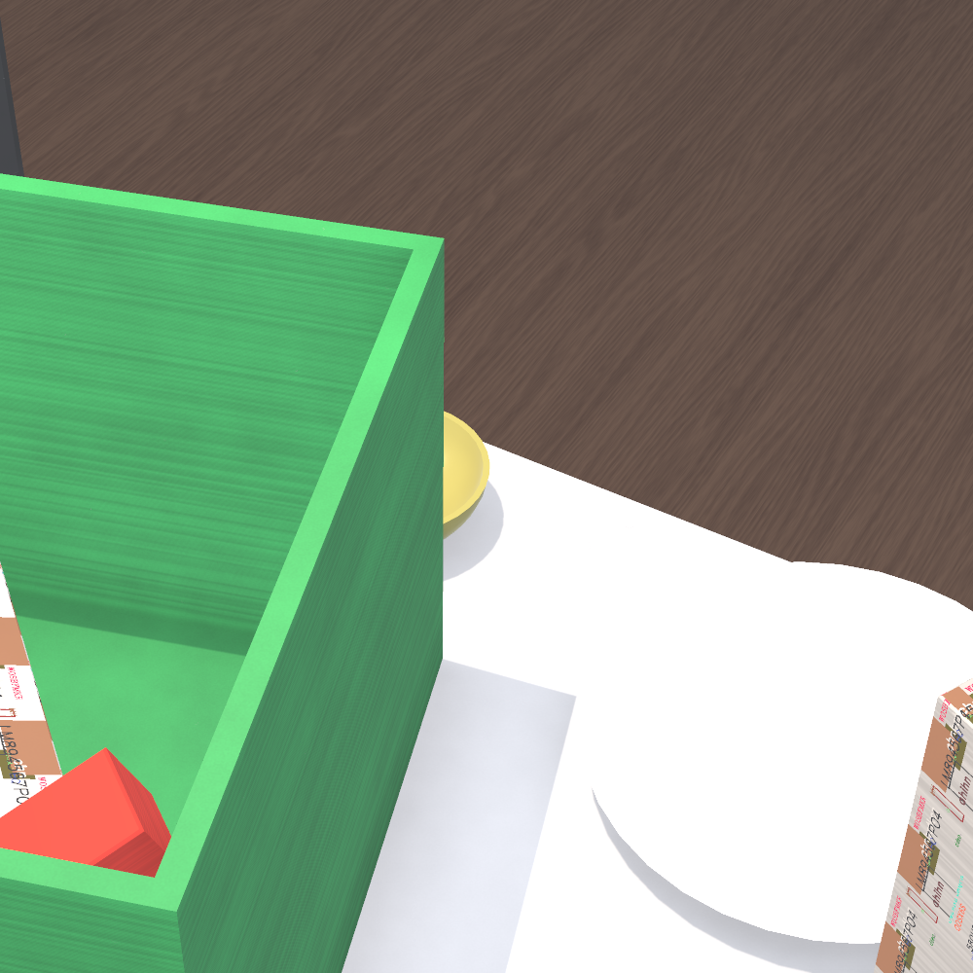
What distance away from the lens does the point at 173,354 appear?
32.94 inches

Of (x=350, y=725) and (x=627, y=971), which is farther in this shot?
(x=627, y=971)

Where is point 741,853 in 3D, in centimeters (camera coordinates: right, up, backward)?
(9.9, -14.2, -85.0)

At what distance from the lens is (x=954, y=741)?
65.9 cm

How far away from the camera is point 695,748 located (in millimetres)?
893

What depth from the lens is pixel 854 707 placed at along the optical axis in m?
0.910

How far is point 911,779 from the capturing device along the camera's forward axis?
0.882 m

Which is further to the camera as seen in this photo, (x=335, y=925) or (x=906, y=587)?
(x=906, y=587)

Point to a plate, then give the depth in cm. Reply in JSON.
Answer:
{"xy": [774, 738], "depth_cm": 89.7}

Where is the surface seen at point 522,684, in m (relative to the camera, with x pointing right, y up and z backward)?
(0.015, -0.083, -0.922)

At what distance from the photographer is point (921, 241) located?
273.6cm

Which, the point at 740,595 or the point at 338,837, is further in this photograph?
the point at 740,595

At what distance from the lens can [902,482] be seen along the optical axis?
2.410m

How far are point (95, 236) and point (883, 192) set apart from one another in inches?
83.83

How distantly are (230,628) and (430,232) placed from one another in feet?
6.031

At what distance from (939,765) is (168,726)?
352 millimetres

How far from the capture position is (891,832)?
0.863m

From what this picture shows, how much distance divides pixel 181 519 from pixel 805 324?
1798 millimetres
